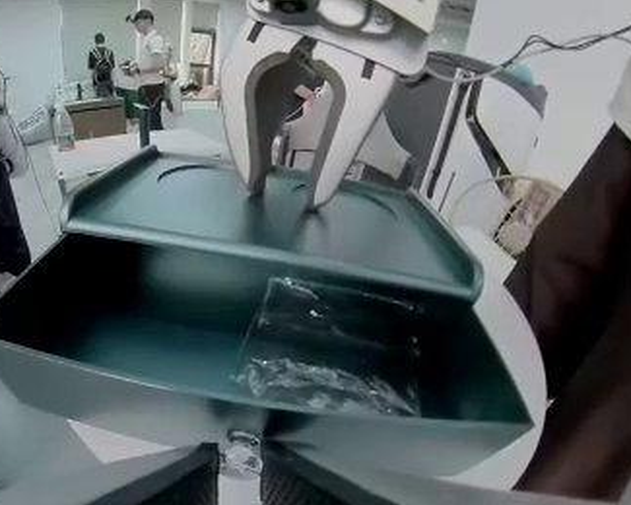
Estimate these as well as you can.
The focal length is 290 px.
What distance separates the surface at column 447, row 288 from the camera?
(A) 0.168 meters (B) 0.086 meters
(A) 0.168 meters
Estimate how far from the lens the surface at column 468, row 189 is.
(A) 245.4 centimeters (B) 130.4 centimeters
(B) 130.4 centimeters
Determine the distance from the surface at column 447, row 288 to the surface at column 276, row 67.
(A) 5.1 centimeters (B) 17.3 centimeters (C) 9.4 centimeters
(B) 17.3 centimeters
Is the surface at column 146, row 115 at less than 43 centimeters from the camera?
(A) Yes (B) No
(B) No
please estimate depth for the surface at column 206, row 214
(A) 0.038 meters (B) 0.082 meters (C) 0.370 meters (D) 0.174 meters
(D) 0.174 meters
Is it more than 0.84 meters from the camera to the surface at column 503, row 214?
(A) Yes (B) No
(A) Yes
